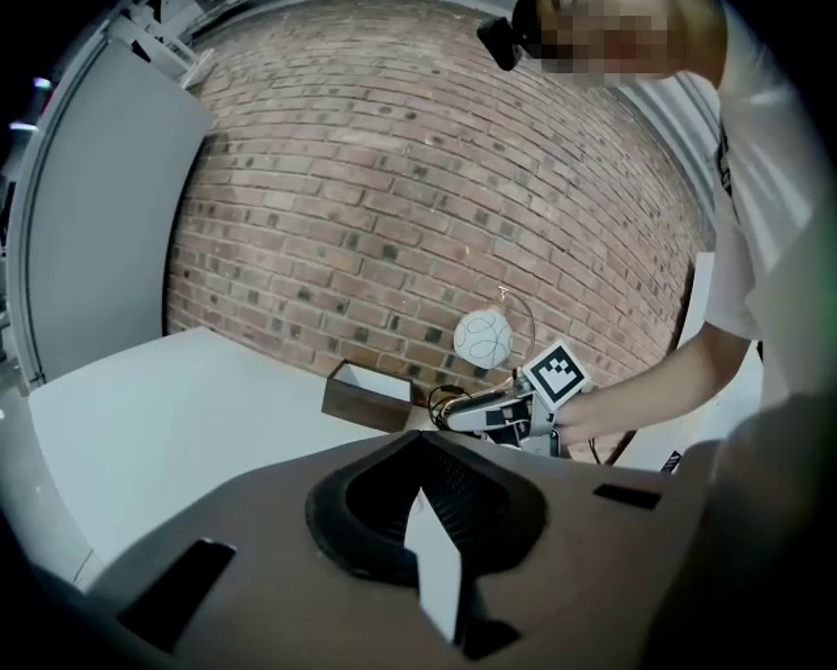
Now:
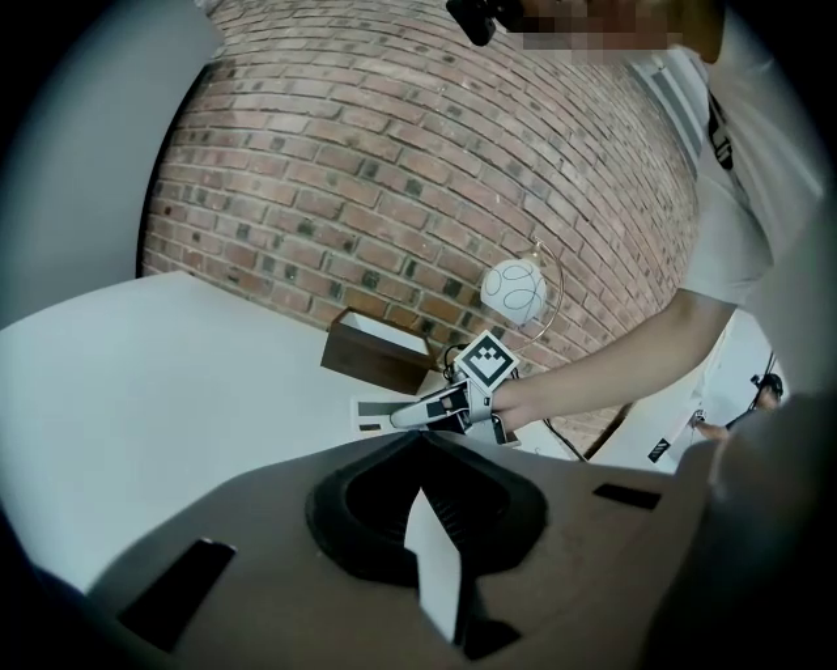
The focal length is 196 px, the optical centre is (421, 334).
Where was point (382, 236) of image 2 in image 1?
[367, 297]
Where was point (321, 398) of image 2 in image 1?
[320, 440]
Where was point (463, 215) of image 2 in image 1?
[436, 270]
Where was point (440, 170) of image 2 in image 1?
[411, 233]
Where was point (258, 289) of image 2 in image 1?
[270, 345]
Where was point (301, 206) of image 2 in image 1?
[298, 276]
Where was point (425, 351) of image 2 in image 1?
[408, 396]
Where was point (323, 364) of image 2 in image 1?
[323, 410]
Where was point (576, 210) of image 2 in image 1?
[549, 243]
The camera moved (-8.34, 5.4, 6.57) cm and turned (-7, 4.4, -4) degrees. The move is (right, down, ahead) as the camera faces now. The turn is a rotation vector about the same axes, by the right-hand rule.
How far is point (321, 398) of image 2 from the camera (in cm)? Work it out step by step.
Same point in image 1: (320, 440)
Lens distortion: too large to triangulate
Estimated depth ≈ 28.3 cm
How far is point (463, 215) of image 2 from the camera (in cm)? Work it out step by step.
Same point in image 1: (436, 270)
Lens distortion: too large to triangulate
Estimated depth ≈ 42.1 cm
